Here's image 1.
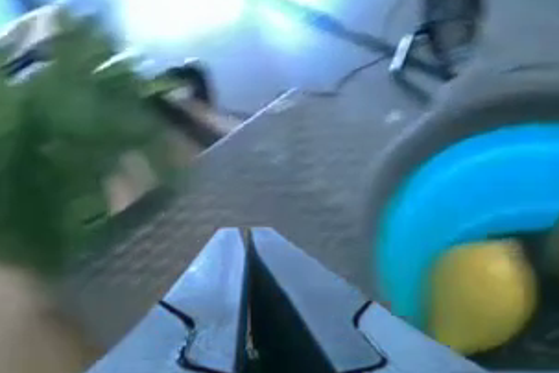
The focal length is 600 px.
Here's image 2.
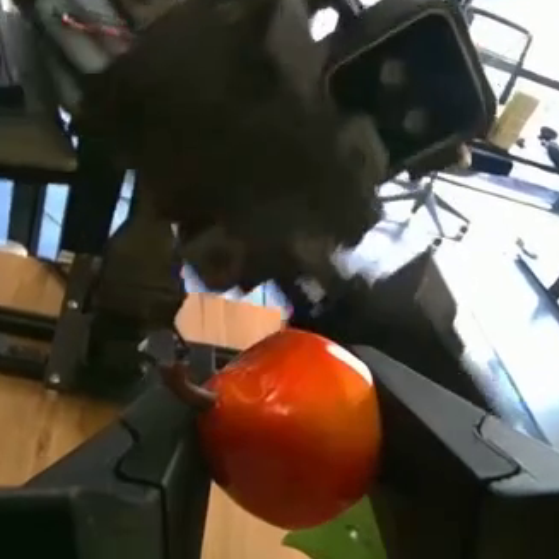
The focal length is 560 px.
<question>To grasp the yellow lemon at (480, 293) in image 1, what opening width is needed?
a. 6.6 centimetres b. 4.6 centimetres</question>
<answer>b. 4.6 centimetres</answer>
